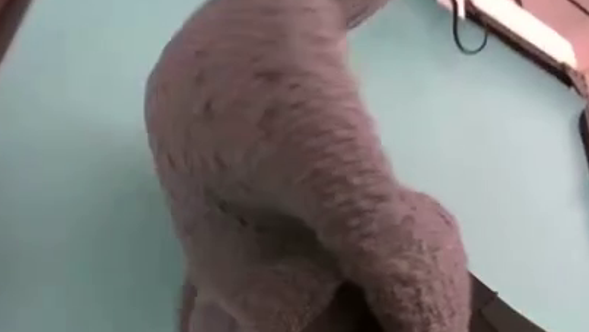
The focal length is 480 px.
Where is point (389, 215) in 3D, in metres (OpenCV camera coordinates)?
(0.017, 0.009, 0.083)

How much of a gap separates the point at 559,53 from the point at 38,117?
0.749m

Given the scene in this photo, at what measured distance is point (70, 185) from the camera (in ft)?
1.061

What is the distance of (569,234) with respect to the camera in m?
0.584

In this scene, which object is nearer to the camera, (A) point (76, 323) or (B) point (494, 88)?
(A) point (76, 323)

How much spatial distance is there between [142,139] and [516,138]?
479mm

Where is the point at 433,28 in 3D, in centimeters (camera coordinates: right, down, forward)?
(18.3, -18.0, 60.9)

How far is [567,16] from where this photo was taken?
2.985m

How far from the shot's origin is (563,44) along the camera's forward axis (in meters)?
0.772

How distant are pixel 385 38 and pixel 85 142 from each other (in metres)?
0.350

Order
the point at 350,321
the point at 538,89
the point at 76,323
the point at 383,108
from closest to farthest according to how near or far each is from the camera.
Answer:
the point at 350,321 → the point at 76,323 → the point at 383,108 → the point at 538,89

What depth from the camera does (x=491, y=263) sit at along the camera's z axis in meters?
0.489

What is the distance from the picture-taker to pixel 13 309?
0.927 feet

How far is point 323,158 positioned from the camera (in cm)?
9.0

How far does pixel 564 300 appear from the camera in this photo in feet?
1.730

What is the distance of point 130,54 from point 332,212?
337mm

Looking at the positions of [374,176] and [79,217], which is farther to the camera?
[79,217]

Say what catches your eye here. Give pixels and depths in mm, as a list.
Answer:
- towel (423,294): 70 mm
